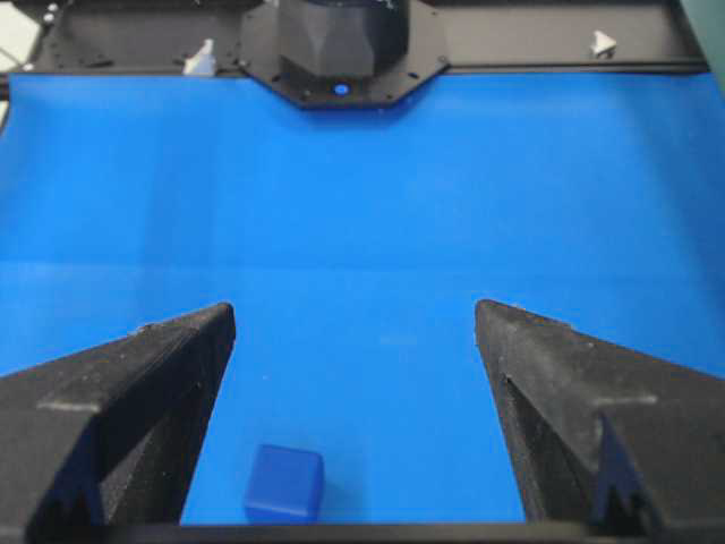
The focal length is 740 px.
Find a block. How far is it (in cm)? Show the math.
Pixel: (284, 484)
Endpoints: (249, 481), (323, 493)
Span in the image = √((323 - 249)² + (493 - 481)²) = 75 px
Actual span ≈ 4.5 cm
Distance from the camera = focal length × actual span / span in the image = 740 × 4.5 / 75 = 44.4 cm
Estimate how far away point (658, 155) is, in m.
0.640
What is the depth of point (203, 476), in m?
0.459
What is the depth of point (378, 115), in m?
0.665
